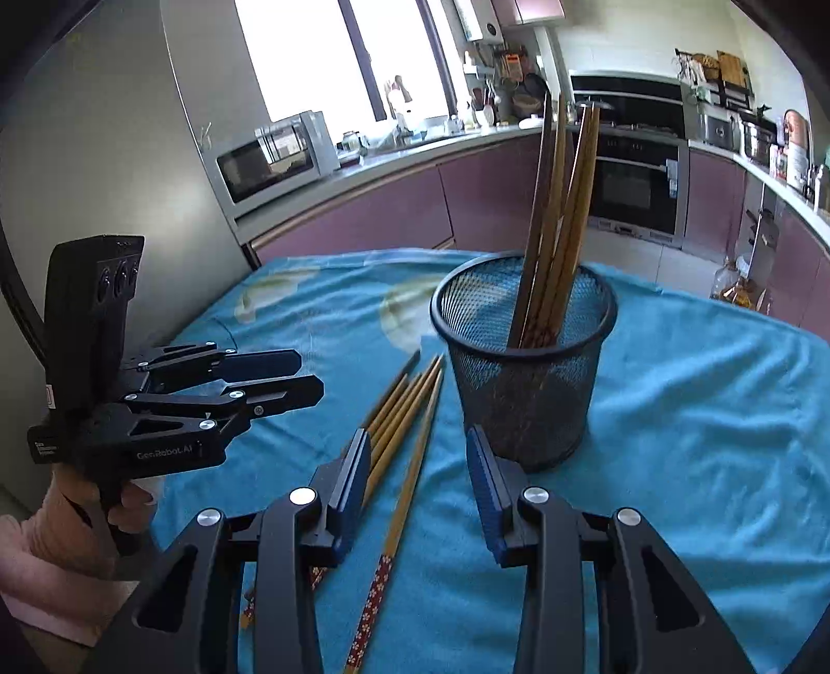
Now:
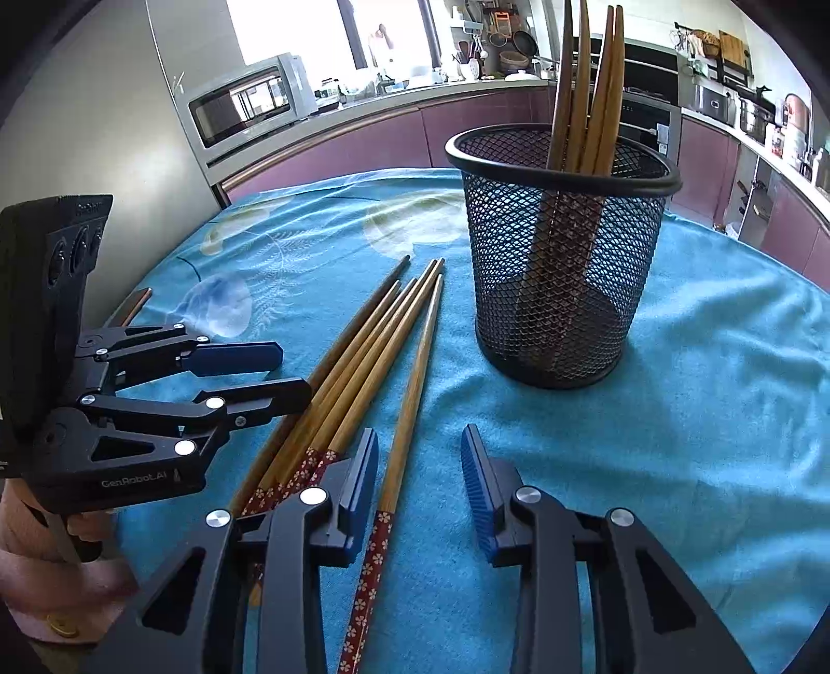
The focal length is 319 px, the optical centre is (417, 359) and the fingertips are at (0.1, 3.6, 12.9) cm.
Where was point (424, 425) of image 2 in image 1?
[419, 496]
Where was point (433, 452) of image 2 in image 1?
[428, 515]
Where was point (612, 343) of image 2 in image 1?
[572, 429]
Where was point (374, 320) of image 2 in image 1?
[386, 410]
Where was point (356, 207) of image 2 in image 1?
[375, 290]
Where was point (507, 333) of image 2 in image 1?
[486, 417]
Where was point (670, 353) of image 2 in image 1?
[623, 439]
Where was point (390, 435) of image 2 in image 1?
[393, 502]
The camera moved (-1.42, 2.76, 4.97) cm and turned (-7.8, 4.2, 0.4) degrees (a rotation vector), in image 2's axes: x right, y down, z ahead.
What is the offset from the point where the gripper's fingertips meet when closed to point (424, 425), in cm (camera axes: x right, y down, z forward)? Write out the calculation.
In image 1: (419, 496)
Lens distortion: small
Without the rotation = (419, 496) rotated by (7.8, -4.2, -0.4) degrees = (397, 447)
Parallax in x = 397 - 424 = -27 px
Pixels from centre = 397 - 417 = -20 px
Depth = (focal length * move right - pixels from centre * move ahead) / parallax = (319 * (-1.42) - (-20) * 4.97) / (-27) = (-452.98 - (-99.4)) / (-27) = -353.58 / (-27) = 13.1 cm
Right of the camera = (x - centre x) * depth / focal length = (424 - 417) * 13.1 / 319 = 0.3 cm
Down from the camera = (y - centre y) * depth / focal length = (425 - 359) * 13.1 / 319 = 2.7 cm
From the fingertips = (right, down, depth) - fingertips = (0.3, 2.7, 13.1) - (0.1, 3.6, 12.9) = (0.2, -0.9, 0.2) cm
Between the fingers? yes
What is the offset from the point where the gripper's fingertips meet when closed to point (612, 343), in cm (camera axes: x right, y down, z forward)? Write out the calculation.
In image 1: (572, 429)
Lens distortion: too large to triangulate
Depth: about 11.5 cm
Right of the camera: about 8.2 cm
Down from the camera: about -0.6 cm
From the fingertips = (right, down, depth) - fingertips = (8.2, -0.6, 11.5) - (0.1, 3.6, 12.9) = (8.1, -4.2, -1.4) cm
Between the fingers? no
